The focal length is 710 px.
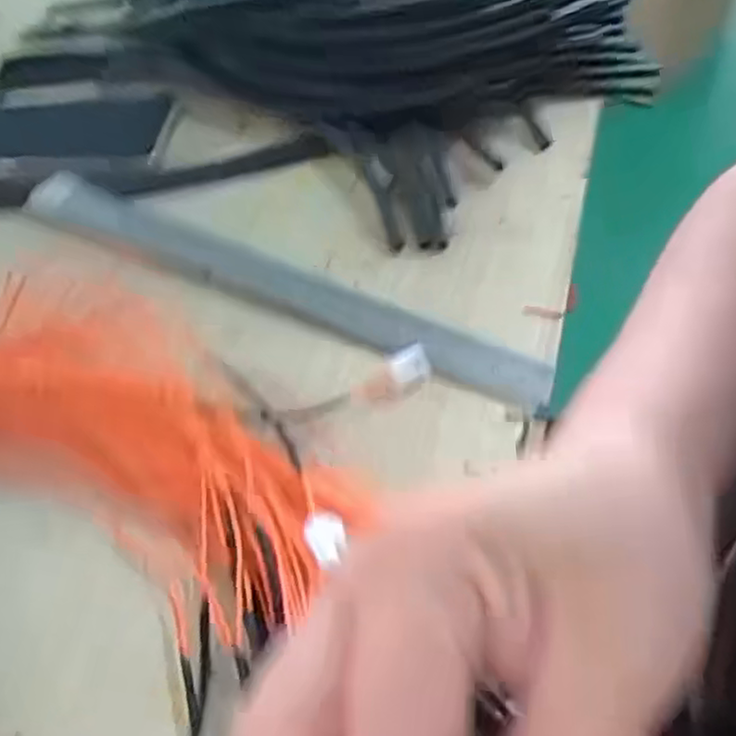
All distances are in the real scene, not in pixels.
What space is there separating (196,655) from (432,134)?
0.985 ft

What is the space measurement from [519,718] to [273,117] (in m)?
0.39

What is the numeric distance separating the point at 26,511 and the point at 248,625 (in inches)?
4.72

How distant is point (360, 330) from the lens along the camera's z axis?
348mm

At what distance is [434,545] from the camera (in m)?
0.13

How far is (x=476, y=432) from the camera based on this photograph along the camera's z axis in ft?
1.00

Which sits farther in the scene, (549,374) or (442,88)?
(442,88)

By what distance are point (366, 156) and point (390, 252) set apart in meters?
0.07

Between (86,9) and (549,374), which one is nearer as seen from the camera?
(549,374)

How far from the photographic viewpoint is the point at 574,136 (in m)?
0.41

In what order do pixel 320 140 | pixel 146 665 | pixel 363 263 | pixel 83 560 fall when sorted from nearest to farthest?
1. pixel 146 665
2. pixel 83 560
3. pixel 363 263
4. pixel 320 140

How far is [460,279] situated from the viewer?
0.36 m

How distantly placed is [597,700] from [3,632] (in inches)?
9.71

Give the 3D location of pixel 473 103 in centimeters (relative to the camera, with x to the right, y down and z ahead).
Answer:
(6.1, -15.4, 41.2)

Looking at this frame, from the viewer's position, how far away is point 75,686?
264mm

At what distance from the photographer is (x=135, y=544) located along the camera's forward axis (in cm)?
28.8

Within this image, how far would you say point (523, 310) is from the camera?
0.34m

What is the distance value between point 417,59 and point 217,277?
17.5cm

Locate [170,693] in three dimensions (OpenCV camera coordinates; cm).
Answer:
(-7.1, 11.7, 25.5)

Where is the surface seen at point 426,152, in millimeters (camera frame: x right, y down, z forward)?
(34, -124, 408)

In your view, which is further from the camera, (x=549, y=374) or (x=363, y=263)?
(x=363, y=263)

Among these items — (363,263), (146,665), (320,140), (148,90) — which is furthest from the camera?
(148,90)

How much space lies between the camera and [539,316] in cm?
33.9
